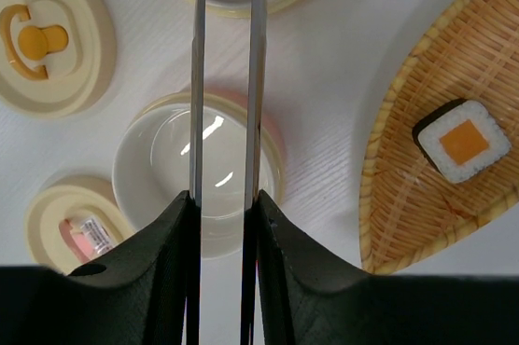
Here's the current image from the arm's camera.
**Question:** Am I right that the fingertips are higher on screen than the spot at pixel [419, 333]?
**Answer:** Yes.

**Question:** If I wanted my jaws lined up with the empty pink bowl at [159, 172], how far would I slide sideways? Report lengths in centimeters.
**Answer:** It's 5.2 centimeters left.

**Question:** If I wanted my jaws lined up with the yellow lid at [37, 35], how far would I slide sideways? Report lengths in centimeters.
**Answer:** It's 13.8 centimeters left.

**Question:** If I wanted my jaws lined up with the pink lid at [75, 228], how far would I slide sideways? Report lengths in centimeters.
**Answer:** It's 13.0 centimeters left.

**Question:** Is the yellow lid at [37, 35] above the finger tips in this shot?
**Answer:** Yes.

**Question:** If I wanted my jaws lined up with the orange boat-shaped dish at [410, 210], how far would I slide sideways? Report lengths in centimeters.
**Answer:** It's 12.4 centimeters right.

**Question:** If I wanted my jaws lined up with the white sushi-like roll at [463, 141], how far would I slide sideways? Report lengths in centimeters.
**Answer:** It's 14.2 centimeters right.

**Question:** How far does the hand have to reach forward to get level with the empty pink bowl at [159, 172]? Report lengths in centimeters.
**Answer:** Estimated 8.4 centimeters.

